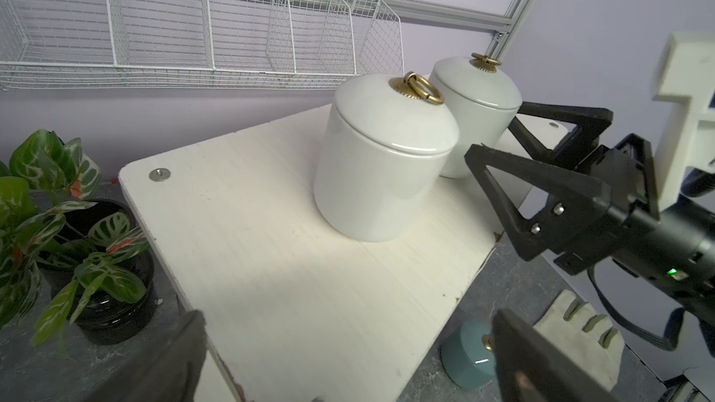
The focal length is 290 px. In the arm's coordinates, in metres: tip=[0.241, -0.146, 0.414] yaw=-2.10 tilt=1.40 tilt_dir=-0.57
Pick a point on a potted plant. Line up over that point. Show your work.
Potted plant: at (102, 261)
Where the gripper would land: (312, 390)
Gap right in the picture ≈ -0.172 m
Gap up in the picture ≈ 0.107 m
Picture right, in the arm's axes = (cos(yaw), sin(yaw)) = (cos(-2.10), sin(-2.10)) = (-0.505, -0.863)
Picture up, in the arm's axes = (-sin(yaw), cos(yaw)) = (0.863, -0.505)
Move = gap right × picture right + gap up × picture up = -0.172 × (-0.505, -0.863) + 0.107 × (0.863, -0.505) = (0.179, 0.094) m
Target = tip + move = (0.241, -0.146) + (0.179, 0.094) = (0.420, -0.052) m
Length of the move = √(0.179² + 0.094²) = 0.202 m
Lined up to begin with (within 0.02 m)? 0.202 ≥ 0.02, so no
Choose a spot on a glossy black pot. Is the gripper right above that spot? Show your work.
Glossy black pot: at (111, 319)
Where the gripper would land: (312, 390)
Gap right in the picture ≈ -0.220 m
Gap up in the picture ≈ 0.140 m
Picture right, in the arm's axes = (cos(yaw), sin(yaw)) = (cos(-2.10), sin(-2.10)) = (-0.505, -0.863)
Picture up, in the arm's axes = (-sin(yaw), cos(yaw)) = (0.863, -0.505)
Move = gap right × picture right + gap up × picture up = -0.220 × (-0.505, -0.863) + 0.140 × (0.863, -0.505) = (0.232, 0.119) m
Target = tip + move = (0.241, -0.146) + (0.232, 0.119) = (0.473, -0.027) m
Length of the move = √(0.232² + 0.119²) = 0.261 m
Lined up (within 0.02 m)? 0.261 ≥ 0.02, so no
